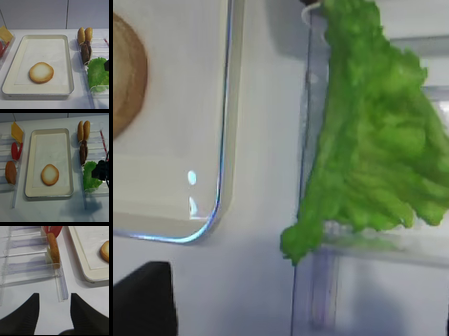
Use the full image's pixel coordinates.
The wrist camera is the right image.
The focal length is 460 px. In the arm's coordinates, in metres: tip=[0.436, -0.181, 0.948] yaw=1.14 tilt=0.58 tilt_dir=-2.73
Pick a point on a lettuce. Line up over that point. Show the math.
Lettuce: at (380, 137)
Where the gripper would land: (426, 236)
Error right in the picture ≈ -0.003 m
Error up in the picture ≈ 0.045 m
Picture right, in the arm's axes = (cos(yaw), sin(yaw)) = (cos(1.14), sin(1.14)) = (0.418, 0.909)
Picture up, in the arm's axes = (-sin(yaw), cos(yaw)) = (-0.909, 0.418)
Move = error right × picture right + error up × picture up = -0.003 × (0.418, 0.909) + 0.045 × (-0.909, 0.418) = (-0.042, 0.016) m
Target = tip + move = (0.436, -0.181) + (-0.042, 0.016) = (0.394, -0.165) m
Length of the move = √((-0.042)² + 0.016²) = 0.045 m
Lined up to begin with (within 0.02 m)? 0.045 ≥ 0.02, so no
